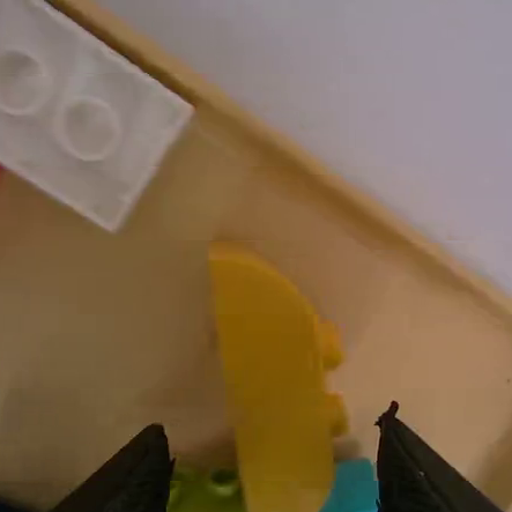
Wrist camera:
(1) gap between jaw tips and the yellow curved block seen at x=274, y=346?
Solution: Something like 22 mm.
